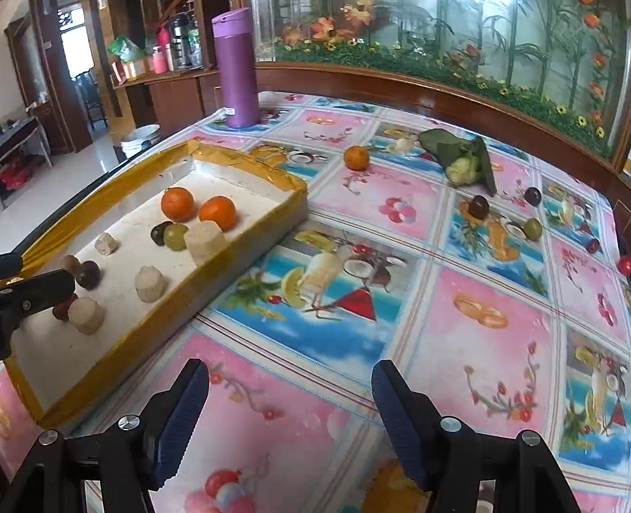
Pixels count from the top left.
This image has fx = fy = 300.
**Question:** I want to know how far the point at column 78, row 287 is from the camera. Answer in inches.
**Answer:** 8.6 inches.

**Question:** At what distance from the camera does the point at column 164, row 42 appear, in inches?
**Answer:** 51.6 inches.

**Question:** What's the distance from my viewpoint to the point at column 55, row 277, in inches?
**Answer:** 4.3 inches.

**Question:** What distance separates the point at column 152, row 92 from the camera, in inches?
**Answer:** 53.6 inches.

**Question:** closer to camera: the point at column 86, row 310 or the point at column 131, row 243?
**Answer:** The point at column 86, row 310.

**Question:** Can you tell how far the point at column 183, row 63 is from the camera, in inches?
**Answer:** 54.0 inches.

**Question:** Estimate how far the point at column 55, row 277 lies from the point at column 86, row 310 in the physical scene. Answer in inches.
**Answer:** 3.7 inches.

